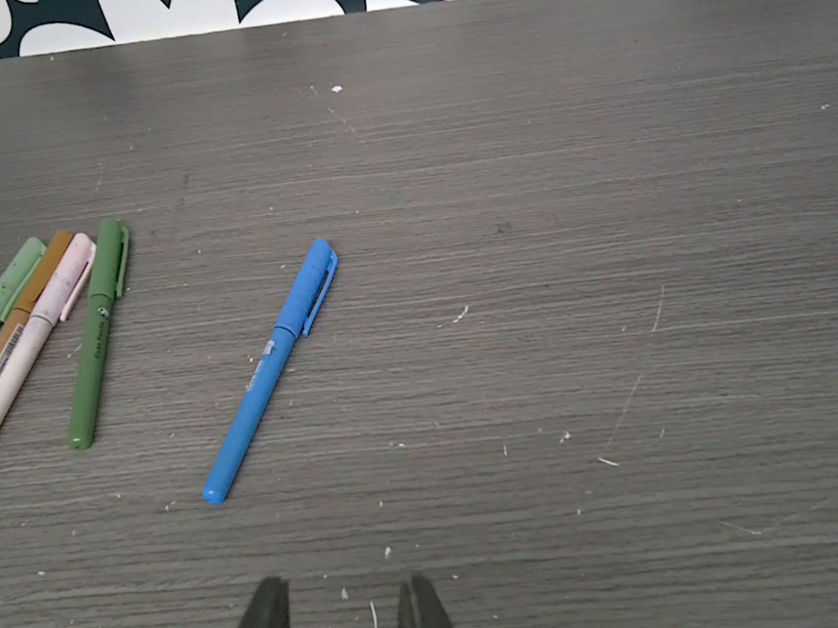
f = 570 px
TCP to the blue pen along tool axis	15.9 centimeters.
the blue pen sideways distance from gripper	Left: 3.3 centimeters.
